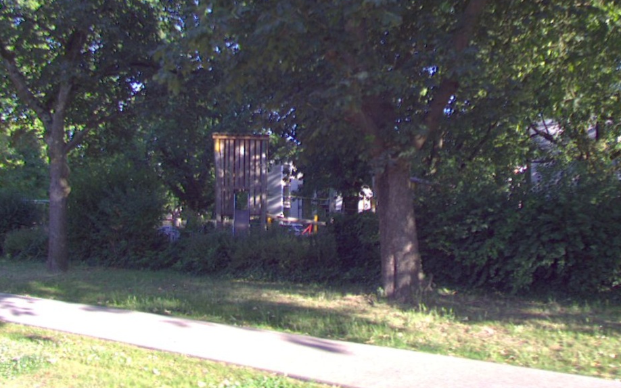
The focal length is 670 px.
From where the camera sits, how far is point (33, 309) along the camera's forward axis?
10.8 m

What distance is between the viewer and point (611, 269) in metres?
9.09

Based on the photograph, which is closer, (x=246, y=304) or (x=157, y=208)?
(x=246, y=304)

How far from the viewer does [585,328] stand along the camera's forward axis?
7398 millimetres

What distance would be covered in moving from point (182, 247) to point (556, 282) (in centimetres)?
931

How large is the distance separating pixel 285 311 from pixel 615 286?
4.58 metres

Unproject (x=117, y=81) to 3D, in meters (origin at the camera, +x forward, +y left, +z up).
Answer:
(18.32, 5.23, 2.96)

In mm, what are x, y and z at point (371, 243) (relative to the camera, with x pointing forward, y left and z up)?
(11477, -1038, -824)

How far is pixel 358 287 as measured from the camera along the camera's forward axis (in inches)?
445

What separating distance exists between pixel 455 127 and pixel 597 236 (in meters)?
2.42

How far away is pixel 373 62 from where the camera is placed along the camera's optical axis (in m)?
8.41

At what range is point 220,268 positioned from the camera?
14275mm

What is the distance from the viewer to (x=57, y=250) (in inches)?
627

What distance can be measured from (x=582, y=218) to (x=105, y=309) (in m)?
7.18

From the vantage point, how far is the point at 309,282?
12317 millimetres

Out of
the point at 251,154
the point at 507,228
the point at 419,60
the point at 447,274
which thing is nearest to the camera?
the point at 419,60

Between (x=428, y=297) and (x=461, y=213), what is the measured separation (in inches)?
55.5

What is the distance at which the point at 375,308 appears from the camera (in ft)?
29.6

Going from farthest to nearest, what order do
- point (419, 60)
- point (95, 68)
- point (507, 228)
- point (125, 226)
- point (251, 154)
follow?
point (251, 154), point (95, 68), point (125, 226), point (507, 228), point (419, 60)

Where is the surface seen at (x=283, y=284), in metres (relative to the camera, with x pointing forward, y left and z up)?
(11.95, 0.49, -1.58)

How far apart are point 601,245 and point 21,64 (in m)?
15.4

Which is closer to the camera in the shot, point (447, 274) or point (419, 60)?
point (419, 60)

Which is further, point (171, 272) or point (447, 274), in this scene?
point (171, 272)
